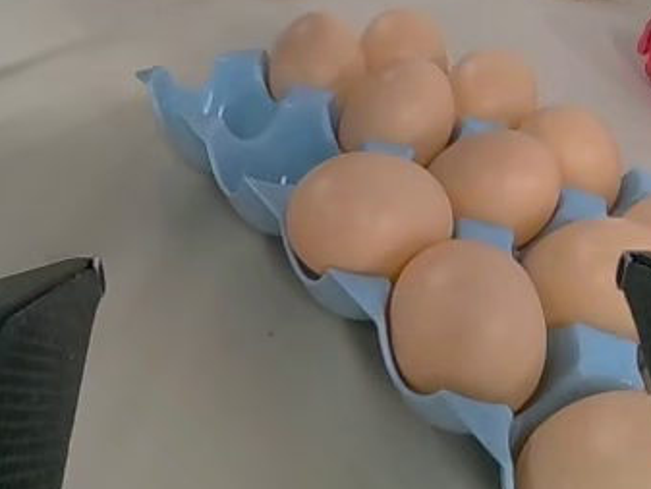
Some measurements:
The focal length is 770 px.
**Question:** Tell me which of the spot at pixel (385, 211) and the spot at pixel (416, 128) sits nearer to the lens.
**Answer:** I'd say the spot at pixel (385, 211).

**Question:** How far back from the spot at pixel (580, 236) is the spot at pixel (163, 157) along the optical axis?
**Answer:** Roughly 6.9 cm farther from the camera.

**Question:** Compute the depth of the spot at pixel (254, 283) in camera coordinates.
**Answer:** I'd estimate 25.0 cm.

**Question:** I'd like the distance from the camera to the spot at pixel (630, 221).
**Answer:** Roughly 23.2 cm from the viewpoint.

**Question:** In the actual world, the spot at pixel (385, 211) is how far from the spot at pixel (630, 221)?
**Answer:** My estimate is 7.8 cm.

**Question:** What distance separates the spot at pixel (503, 153) from the camera?
**Answer:** It's about 24.6 cm away.

